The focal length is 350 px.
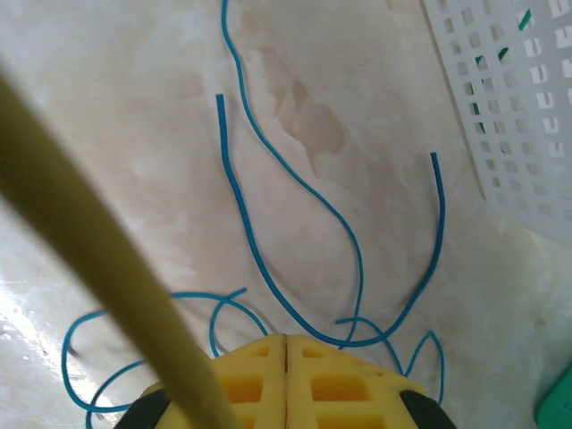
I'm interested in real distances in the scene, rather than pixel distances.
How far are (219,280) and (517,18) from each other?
15.8 centimetres

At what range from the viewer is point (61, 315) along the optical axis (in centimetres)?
13.8

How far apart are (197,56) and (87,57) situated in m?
0.042

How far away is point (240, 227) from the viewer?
0.161 meters

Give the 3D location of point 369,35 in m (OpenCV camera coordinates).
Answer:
(0.042, -0.091, 0.174)

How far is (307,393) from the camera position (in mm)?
63

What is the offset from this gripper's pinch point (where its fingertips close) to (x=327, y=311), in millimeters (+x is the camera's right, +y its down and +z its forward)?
(21, 13, 89)

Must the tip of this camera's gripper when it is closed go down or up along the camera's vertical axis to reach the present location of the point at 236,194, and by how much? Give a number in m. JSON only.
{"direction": "up", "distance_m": 0.046}

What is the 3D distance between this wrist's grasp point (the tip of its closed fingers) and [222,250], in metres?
0.075

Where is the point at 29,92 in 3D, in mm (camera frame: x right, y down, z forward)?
(-94, -46, 127)

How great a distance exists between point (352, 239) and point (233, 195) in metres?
0.067

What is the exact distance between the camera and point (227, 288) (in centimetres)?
16.2

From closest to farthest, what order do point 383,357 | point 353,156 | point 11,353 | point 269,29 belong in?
point 11,353
point 269,29
point 353,156
point 383,357

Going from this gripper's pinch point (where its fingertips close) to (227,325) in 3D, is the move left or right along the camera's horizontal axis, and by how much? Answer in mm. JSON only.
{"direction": "left", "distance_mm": 28}

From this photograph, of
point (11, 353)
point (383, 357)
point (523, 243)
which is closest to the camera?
point (11, 353)

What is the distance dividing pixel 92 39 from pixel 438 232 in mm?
193

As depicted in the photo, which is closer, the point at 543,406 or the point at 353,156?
the point at 353,156

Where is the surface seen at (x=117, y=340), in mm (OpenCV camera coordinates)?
(-71, 52, 147)

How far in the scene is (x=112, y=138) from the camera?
138 millimetres

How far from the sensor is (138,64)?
0.139m

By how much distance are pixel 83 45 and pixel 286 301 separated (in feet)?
0.452

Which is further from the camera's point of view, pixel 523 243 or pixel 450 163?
pixel 523 243

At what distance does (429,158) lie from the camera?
19.6 cm

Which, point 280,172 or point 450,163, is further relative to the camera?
point 450,163

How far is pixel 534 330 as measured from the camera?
245 mm

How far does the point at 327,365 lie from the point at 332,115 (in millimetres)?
129

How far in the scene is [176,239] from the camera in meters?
0.151
